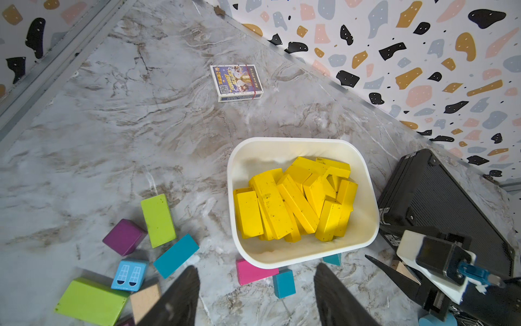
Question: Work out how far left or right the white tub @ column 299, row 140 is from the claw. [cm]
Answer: Best guess: 6.4 cm to the right.

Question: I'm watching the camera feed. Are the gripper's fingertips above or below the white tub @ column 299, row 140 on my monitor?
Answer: In the frame, the gripper's fingertips are below the white tub @ column 299, row 140.

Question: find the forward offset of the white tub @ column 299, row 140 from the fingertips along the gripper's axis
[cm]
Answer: 20.9 cm along the approach axis.

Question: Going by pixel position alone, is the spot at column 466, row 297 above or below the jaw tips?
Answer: In the image, the spot at column 466, row 297 is below the jaw tips.

